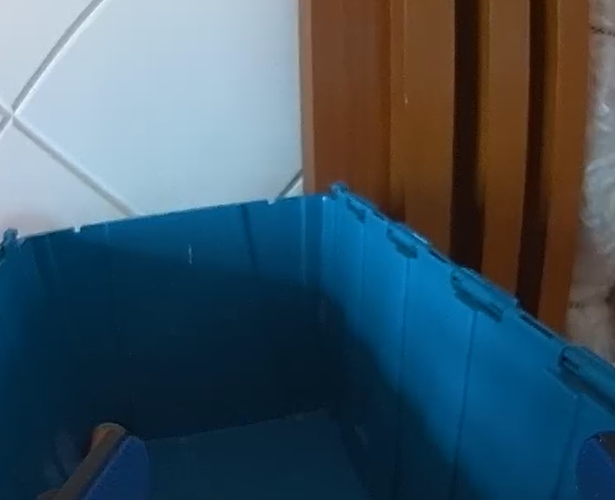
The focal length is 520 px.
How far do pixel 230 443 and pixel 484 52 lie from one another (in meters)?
0.66

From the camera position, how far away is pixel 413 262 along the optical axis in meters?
0.40

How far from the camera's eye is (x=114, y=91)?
0.70 meters

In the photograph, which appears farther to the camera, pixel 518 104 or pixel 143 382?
pixel 518 104

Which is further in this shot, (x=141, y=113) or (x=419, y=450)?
(x=141, y=113)

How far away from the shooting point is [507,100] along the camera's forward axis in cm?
73.8

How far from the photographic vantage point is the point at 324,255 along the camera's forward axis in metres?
0.62

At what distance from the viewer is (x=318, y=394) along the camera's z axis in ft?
2.21

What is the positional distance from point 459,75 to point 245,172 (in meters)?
0.36

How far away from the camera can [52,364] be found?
53.8 centimetres

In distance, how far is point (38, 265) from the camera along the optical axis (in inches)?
21.96

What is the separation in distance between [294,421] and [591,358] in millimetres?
502

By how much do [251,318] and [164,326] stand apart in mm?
106

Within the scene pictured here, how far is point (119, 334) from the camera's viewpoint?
599mm

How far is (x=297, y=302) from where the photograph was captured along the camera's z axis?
2.101 feet

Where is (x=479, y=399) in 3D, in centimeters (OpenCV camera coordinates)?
(10.9, 9.5, 31.0)

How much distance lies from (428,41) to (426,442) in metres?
0.53

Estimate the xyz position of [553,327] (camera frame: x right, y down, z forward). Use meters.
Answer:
(0.468, 0.145, 0.913)

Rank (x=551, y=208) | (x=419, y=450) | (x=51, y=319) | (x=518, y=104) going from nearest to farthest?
(x=419, y=450), (x=51, y=319), (x=518, y=104), (x=551, y=208)

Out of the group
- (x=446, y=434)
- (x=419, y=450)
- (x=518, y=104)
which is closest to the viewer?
(x=446, y=434)

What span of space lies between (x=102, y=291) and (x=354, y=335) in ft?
0.98

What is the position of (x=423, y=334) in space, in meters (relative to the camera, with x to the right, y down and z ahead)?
(0.087, 0.064, 0.387)
